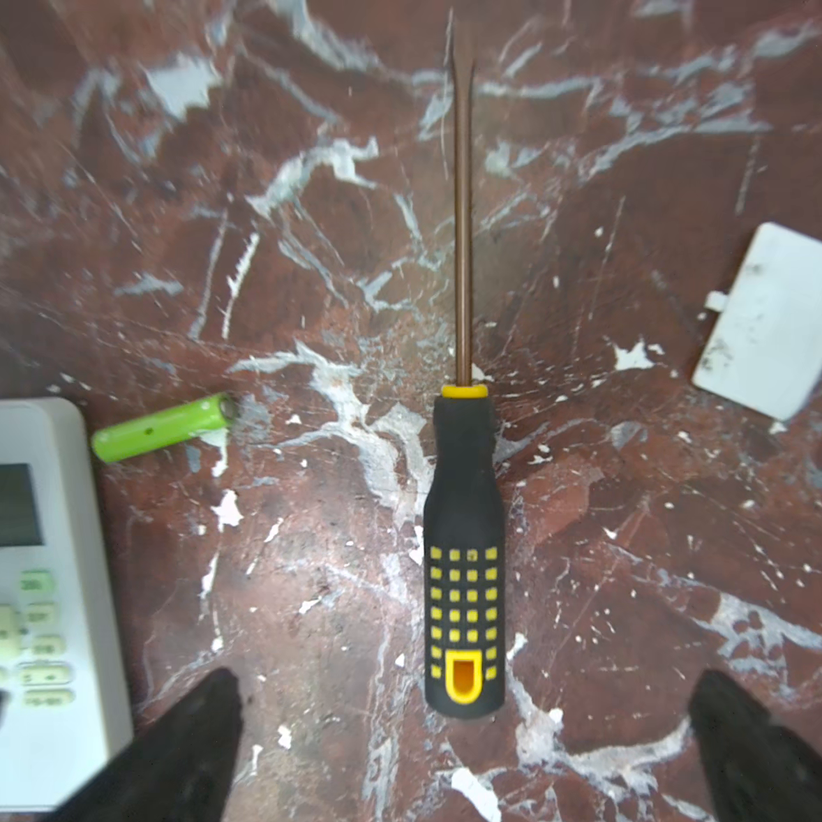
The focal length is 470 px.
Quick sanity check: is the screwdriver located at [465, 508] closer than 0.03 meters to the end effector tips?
No.

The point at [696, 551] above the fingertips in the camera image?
Yes.

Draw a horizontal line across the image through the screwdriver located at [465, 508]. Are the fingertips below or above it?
Below.

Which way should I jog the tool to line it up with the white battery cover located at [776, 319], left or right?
right

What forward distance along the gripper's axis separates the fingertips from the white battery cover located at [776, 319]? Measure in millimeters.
77

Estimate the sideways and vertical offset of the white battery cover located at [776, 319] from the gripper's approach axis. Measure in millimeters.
right: 97, then up: 49

